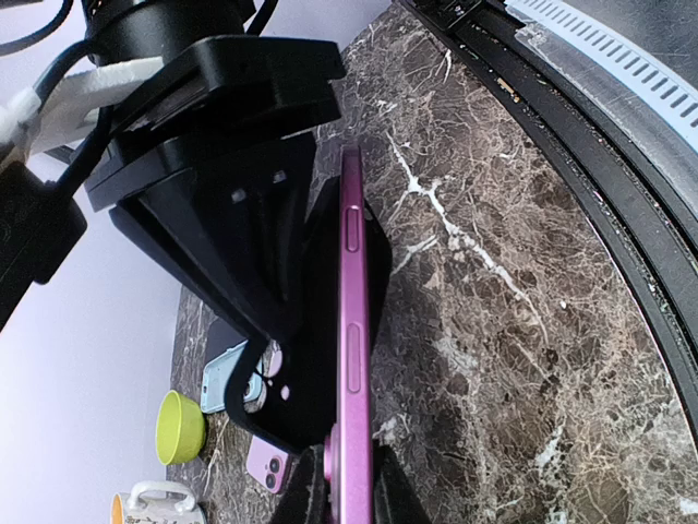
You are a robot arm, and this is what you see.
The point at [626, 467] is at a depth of 13.6 centimetres.
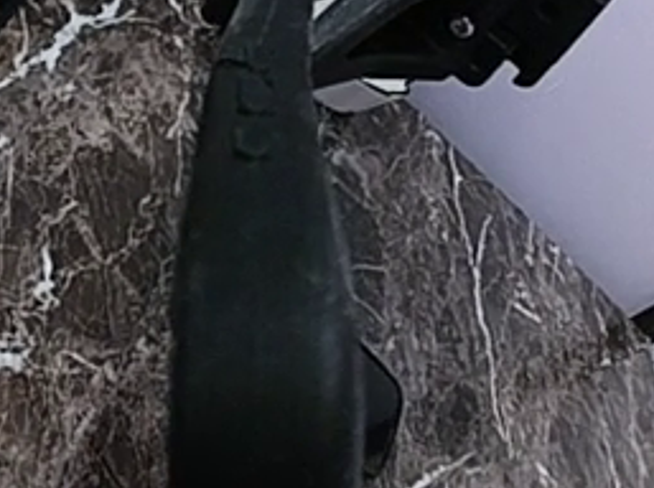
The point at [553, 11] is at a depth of 22.6 centimetres.
